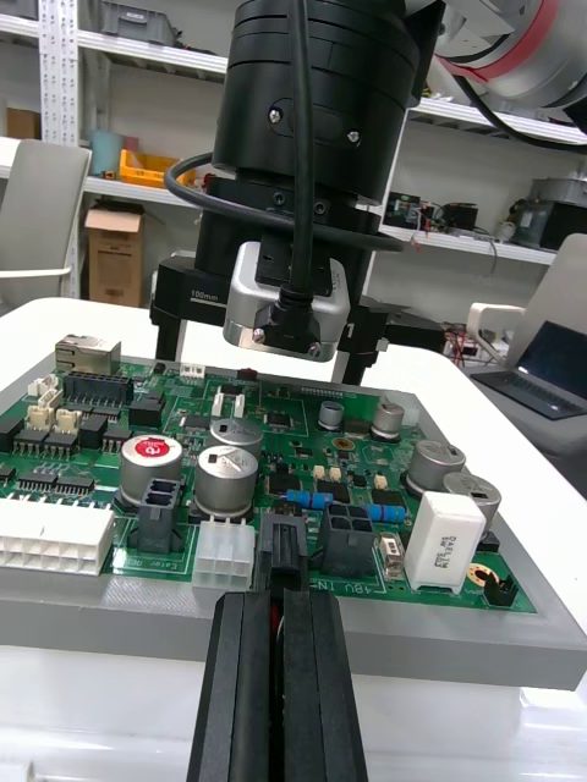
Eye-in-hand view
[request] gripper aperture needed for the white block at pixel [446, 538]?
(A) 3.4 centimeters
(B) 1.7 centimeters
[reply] B
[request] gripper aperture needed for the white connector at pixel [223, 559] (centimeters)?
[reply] 1.4 centimeters
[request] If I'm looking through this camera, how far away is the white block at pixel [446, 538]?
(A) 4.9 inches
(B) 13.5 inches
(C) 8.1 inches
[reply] A
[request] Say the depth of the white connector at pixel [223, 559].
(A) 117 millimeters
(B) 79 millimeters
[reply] A
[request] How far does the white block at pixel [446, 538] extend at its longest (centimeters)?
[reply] 2.6 centimeters
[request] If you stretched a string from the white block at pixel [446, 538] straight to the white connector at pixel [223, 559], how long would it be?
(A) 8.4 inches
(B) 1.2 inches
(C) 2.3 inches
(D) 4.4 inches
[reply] C
